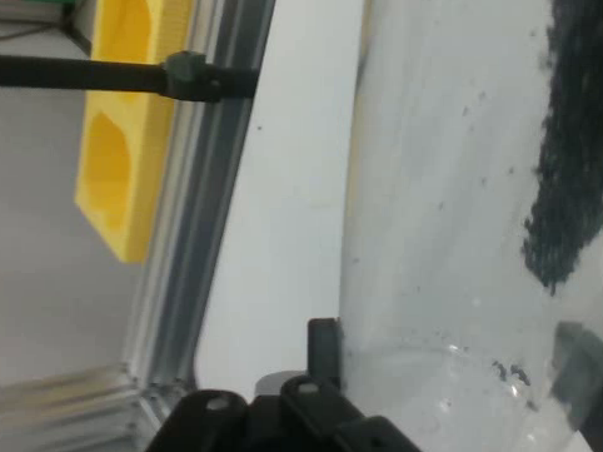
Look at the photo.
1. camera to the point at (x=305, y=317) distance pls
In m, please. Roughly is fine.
Depth: 0.54 meters.
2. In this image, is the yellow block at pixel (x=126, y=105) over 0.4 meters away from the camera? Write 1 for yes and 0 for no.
1
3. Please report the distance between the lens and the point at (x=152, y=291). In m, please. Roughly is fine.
It's roughly 0.84 meters from the lens.
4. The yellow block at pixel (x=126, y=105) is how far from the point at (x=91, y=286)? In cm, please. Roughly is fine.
roughly 43 centimeters
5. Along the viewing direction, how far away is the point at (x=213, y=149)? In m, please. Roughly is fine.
0.76 meters or so.
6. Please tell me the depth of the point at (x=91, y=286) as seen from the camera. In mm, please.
The point at (x=91, y=286) sits about 1159 millimeters away.
